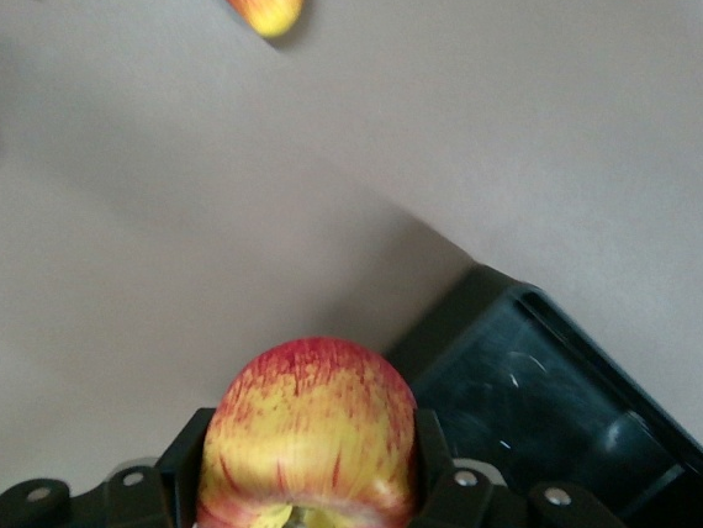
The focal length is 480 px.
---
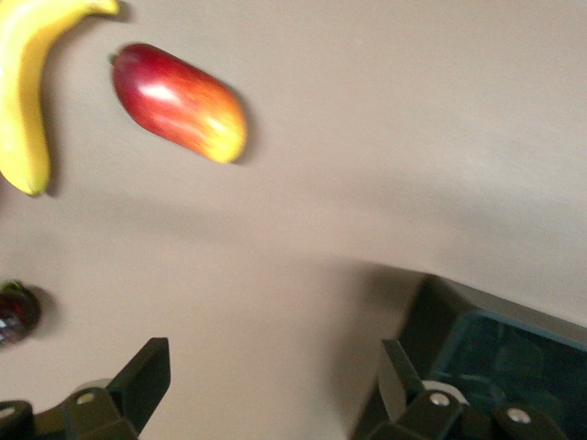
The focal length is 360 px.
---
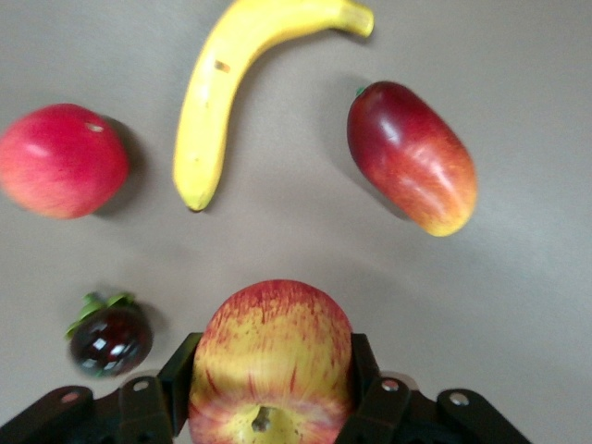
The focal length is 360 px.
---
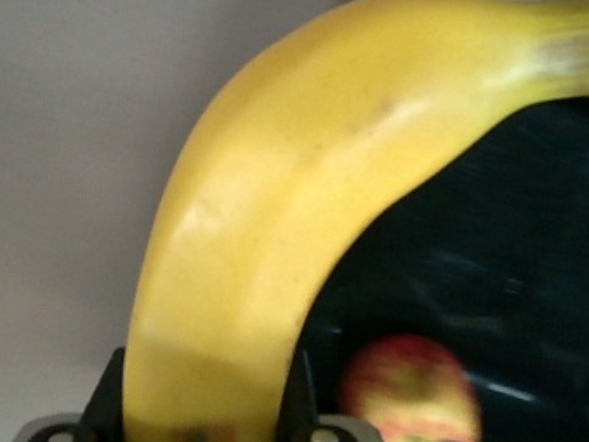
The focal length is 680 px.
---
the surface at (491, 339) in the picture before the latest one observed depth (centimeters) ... 32.3
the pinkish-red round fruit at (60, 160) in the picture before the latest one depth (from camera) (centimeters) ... 22.5
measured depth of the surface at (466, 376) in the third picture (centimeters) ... 33.2
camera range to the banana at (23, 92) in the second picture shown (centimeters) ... 30.5
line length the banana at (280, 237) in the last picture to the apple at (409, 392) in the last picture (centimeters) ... 24.5
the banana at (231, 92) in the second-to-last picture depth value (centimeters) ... 24.8
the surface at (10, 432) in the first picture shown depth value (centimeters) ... 46.3
